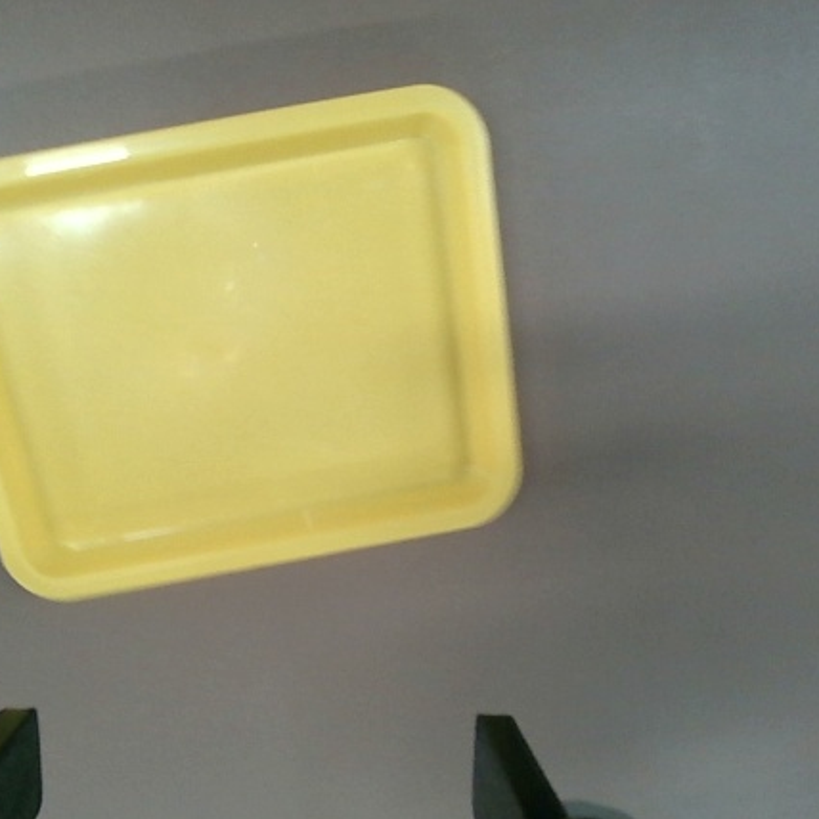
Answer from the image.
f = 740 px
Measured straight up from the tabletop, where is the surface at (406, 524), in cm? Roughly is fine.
about 2 centimetres

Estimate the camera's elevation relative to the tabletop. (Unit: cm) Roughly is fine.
about 47 centimetres

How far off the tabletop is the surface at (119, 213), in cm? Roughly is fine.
about 0 centimetres

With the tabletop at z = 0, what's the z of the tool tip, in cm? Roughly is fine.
about 33 centimetres

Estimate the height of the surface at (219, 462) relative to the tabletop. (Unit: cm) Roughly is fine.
about 0 centimetres

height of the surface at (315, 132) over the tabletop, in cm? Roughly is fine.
about 2 centimetres

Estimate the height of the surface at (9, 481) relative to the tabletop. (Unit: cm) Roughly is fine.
about 2 centimetres

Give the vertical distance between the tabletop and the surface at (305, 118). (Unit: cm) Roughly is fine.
about 2 centimetres

